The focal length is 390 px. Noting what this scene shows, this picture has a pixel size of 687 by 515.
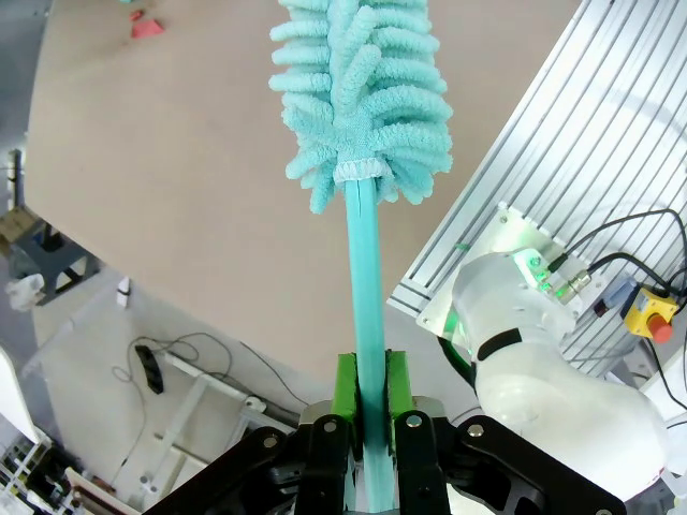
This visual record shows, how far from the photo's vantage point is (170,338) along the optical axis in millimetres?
1822

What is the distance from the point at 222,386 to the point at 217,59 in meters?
1.792

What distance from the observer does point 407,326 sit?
5.024 feet

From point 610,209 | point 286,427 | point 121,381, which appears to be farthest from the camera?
point 121,381

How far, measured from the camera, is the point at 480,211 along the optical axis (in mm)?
545

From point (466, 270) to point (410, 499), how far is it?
1.735ft

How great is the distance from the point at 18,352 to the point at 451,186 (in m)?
3.079

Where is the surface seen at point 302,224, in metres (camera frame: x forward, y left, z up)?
(0.441, 0.052, 0.045)

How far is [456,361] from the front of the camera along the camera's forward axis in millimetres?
593

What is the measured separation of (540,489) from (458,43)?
1.206 feet

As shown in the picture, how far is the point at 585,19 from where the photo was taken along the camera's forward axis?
38.6 centimetres

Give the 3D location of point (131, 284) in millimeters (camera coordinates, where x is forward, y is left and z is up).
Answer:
(1699, 1054, -101)

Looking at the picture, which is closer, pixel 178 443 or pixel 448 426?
pixel 448 426

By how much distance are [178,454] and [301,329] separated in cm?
247.4

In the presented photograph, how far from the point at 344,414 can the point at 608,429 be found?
0.258 metres

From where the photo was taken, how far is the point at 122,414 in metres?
2.324

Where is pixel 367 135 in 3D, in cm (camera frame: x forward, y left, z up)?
(11.4, -0.6, 3.9)

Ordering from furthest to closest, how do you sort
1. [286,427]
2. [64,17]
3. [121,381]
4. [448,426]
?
[121,381] → [286,427] → [64,17] → [448,426]

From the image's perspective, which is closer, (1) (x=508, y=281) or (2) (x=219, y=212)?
(2) (x=219, y=212)

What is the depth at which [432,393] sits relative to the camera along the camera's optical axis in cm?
169.1

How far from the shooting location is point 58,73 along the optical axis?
382mm

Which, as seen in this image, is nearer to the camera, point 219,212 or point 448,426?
point 448,426

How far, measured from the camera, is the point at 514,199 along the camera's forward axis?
52.6 cm
